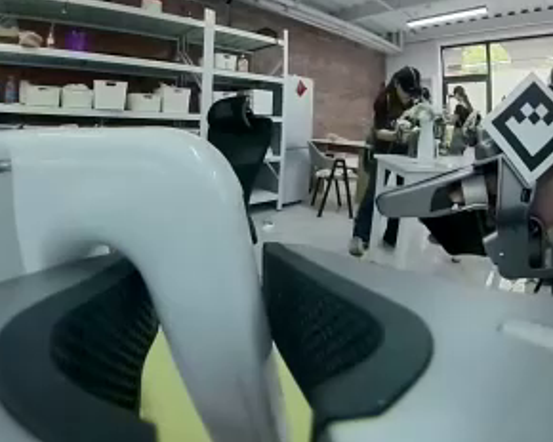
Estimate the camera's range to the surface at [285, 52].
about 2.523 meters
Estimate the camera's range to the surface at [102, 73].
about 1.930 meters
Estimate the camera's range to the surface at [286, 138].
about 2.902 meters
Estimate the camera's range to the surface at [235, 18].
about 2.662 meters
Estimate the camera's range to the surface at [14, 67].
about 1.422 meters
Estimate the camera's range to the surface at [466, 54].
about 4.069 meters
